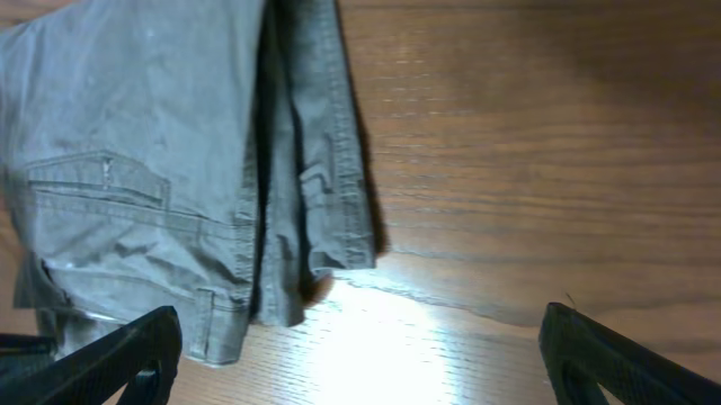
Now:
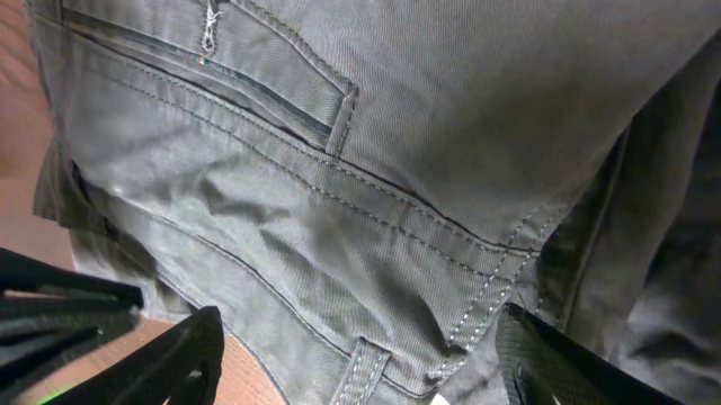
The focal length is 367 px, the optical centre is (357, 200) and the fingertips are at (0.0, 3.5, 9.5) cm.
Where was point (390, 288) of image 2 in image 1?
[204, 260]
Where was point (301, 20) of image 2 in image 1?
[144, 160]
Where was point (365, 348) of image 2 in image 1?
[201, 292]
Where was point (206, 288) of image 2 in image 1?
[130, 306]
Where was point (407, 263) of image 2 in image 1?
[207, 246]
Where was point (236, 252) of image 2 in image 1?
[138, 276]
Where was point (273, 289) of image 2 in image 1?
[159, 286]
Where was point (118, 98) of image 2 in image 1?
[64, 217]
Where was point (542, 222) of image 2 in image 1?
[248, 211]
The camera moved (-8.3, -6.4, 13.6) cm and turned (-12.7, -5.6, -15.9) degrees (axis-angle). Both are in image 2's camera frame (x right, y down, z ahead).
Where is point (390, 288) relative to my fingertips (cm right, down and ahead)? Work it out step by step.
In image 1: (204, 260)
Lens distortion: small
Without the rotation = (204, 260) rotated by (12.7, 5.6, 15.9) degrees = (245, 141)
Disparity in y = 141 - 288 = -147 px
Pixels from centre = 141 - 200 = -59 px
Depth = (focal length · move down - pixels from centre · move ahead) / disparity = (367 · (-6.4) - (-59) · 13.6) / (-147) = (-2348.8 - (-802.4)) / (-147) = -1546.4 / (-147) = 10.5 cm
Right of the camera = (x - centre x) · depth / focal length = (390 - 357) · 10.5 / 367 = 0.9 cm
Down from the camera = (y - centre y) · depth / focal length = (288 - 200) · 10.5 / 367 = 2.5 cm
From the fingertips = (right, down, depth) - fingertips = (0.9, 2.5, 10.5) - (0.0, 3.5, 9.5) = (0.9, -1.0, 1.0) cm
Between the fingers? maybe
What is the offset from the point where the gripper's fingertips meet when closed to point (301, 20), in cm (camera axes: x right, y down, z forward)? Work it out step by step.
In image 1: (144, 160)
Lens distortion: small
Without the rotation = (144, 160) rotated by (12.7, 5.6, 15.9) degrees = (207, 25)
Disparity in x = 207 - 301 = -94 px
Pixels from centre = 207 - 357 = -150 px
Depth = (focal length · move right - pixels from centre · move ahead) / disparity = (367 · (-8.3) - (-150) · 13.6) / (-94) = (-3046.1 - (-2040)) / (-94) = -1006.1 / (-94) = 10.7 cm
Right of the camera = (x - centre x) · depth / focal length = (301 - 357) · 10.7 / 367 = -1.6 cm
Down from the camera = (y - centre y) · depth / focal length = (20 - 200) · 10.7 / 367 = -5.2 cm
From the fingertips = (right, down, depth) - fingertips = (-1.6, -5.2, 10.7) - (0.0, 3.5, 9.5) = (-1.6, -8.7, 1.2) cm
Between the fingers? no
